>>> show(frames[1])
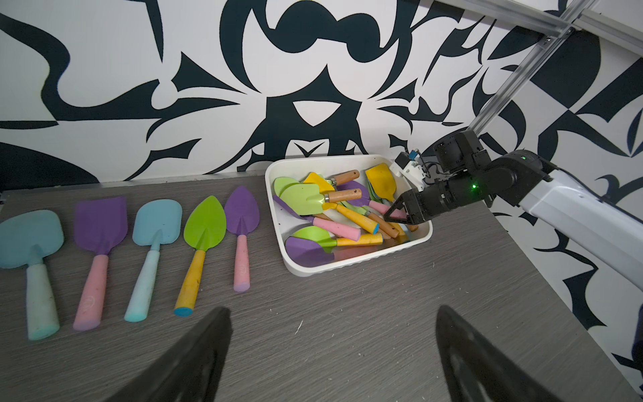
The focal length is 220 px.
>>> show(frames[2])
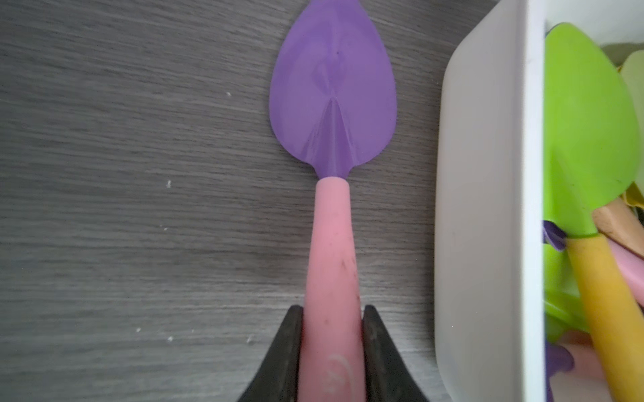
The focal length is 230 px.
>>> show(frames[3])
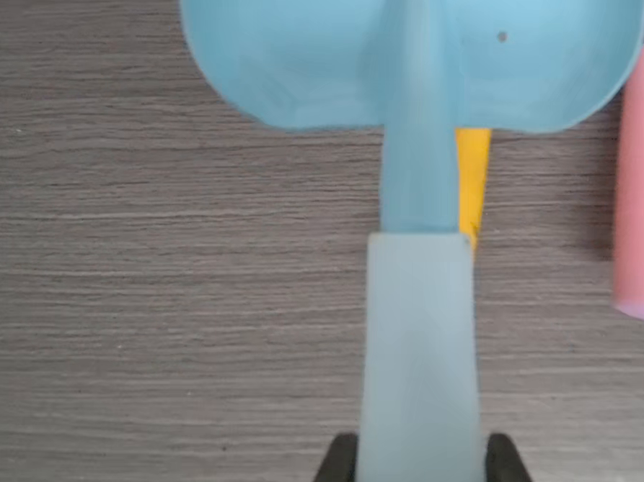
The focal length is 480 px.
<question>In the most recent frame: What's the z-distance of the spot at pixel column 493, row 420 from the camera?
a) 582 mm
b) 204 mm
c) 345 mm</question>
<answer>b</answer>
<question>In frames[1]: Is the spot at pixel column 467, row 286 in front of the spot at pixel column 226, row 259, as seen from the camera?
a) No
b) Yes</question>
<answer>a</answer>
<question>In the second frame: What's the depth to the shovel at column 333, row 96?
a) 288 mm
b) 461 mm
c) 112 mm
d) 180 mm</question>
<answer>c</answer>
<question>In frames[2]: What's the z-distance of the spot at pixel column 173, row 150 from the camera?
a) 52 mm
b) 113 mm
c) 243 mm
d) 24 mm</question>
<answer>b</answer>
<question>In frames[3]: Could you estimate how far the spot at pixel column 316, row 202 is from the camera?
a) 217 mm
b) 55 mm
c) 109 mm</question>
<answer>a</answer>
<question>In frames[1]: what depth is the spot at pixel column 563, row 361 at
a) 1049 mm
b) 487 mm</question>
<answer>b</answer>
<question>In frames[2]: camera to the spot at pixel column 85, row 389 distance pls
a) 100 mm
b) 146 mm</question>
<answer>a</answer>
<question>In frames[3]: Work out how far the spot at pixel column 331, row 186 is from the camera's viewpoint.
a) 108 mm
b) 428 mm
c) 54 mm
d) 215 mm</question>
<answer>d</answer>
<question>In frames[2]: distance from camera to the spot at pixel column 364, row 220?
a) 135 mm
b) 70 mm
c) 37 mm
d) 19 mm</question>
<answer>a</answer>
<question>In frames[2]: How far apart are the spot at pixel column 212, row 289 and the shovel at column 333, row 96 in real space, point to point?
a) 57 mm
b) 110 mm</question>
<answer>b</answer>
